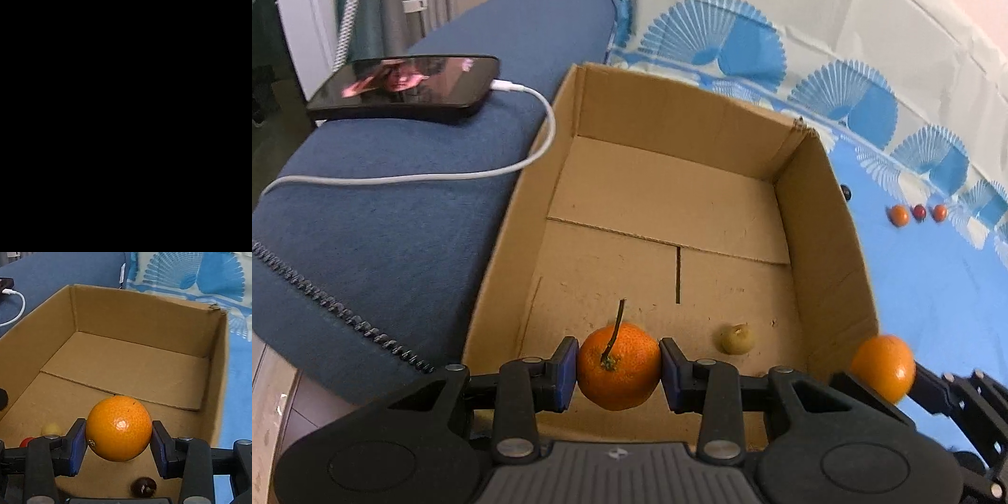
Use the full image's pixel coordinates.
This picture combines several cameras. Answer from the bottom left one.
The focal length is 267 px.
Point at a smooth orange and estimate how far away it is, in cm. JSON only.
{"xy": [118, 428], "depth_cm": 12.2}
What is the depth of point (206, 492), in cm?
6.1
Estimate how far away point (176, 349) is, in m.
0.467
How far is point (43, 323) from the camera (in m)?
0.418
